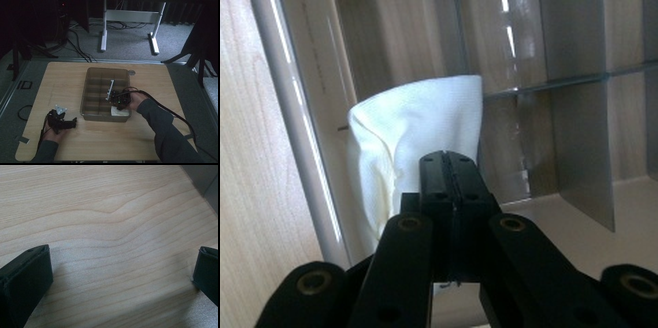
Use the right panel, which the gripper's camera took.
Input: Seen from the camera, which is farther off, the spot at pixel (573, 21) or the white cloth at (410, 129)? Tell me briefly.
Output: The spot at pixel (573, 21) is the more distant one.
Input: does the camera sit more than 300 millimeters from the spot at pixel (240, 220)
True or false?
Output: False
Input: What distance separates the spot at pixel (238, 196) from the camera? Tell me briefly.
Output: 171 millimeters, roughly.
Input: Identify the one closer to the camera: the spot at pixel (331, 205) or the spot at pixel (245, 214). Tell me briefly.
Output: The spot at pixel (331, 205), it seems.
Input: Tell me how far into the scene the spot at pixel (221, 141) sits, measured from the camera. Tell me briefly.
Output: Around 164 millimeters.
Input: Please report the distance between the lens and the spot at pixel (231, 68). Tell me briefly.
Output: Somewhere near 156 millimeters.
